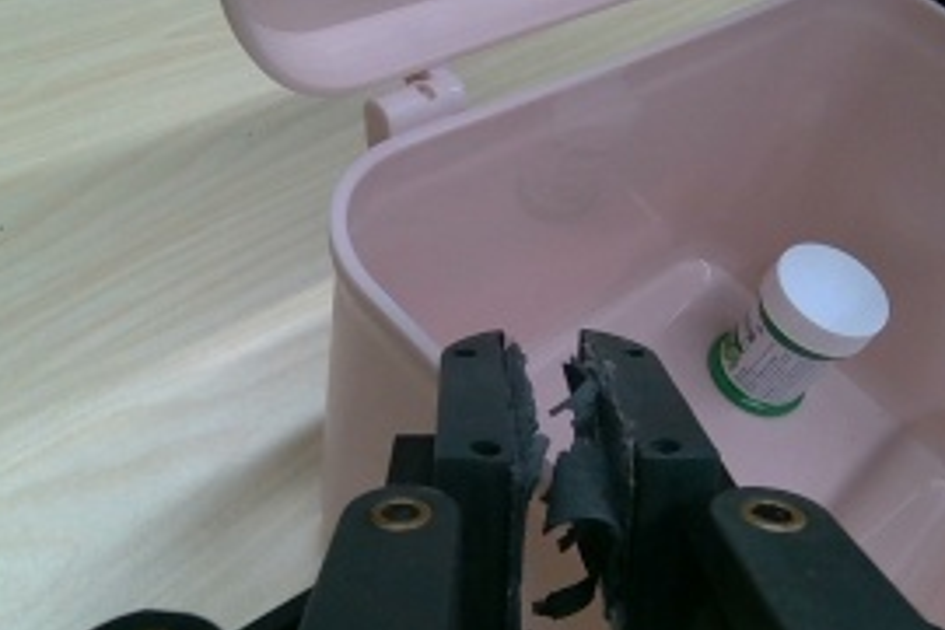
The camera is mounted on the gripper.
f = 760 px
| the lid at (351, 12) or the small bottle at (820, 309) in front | The lid. |
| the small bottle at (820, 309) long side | 6.4 centimetres. |
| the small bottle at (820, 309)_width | 3.2 centimetres. |
